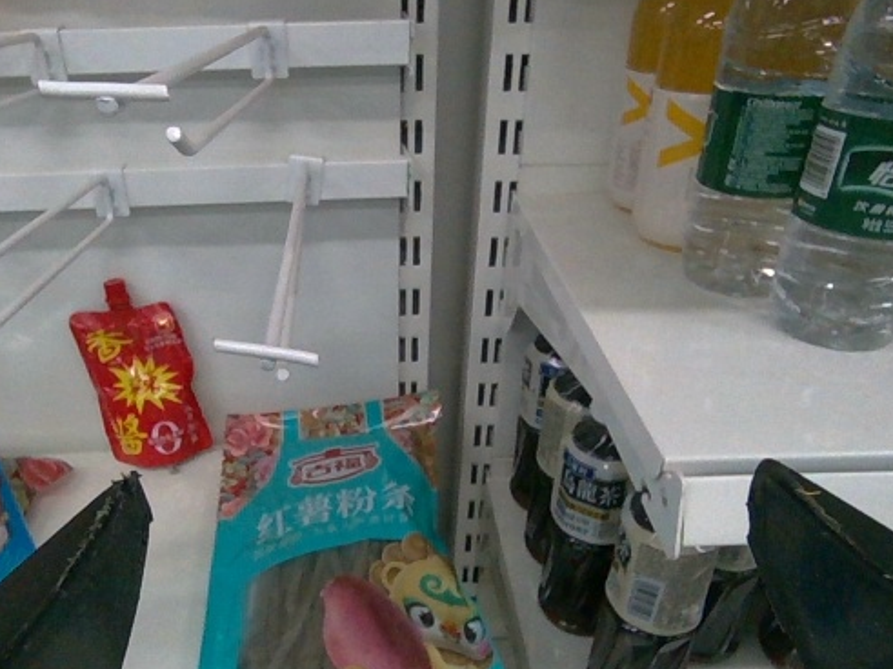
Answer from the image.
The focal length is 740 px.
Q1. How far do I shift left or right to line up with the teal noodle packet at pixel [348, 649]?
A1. left 2.6cm

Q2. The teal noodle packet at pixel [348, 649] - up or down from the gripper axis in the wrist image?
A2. down

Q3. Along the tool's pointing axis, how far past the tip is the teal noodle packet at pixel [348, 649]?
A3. 21.4cm

